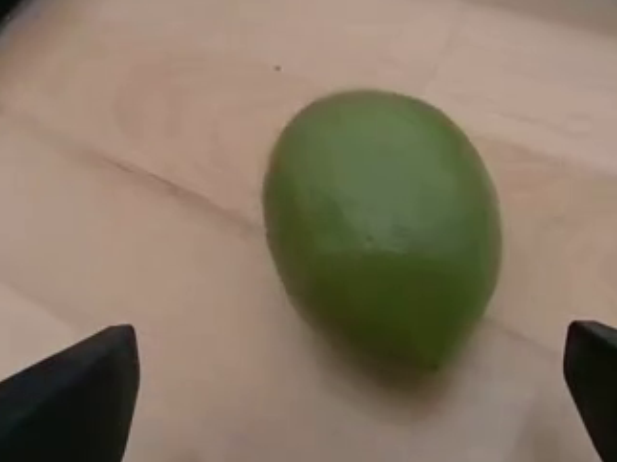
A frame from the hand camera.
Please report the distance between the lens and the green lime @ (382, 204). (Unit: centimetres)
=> 10.9cm
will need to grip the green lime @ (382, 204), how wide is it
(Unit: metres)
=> 0.049m
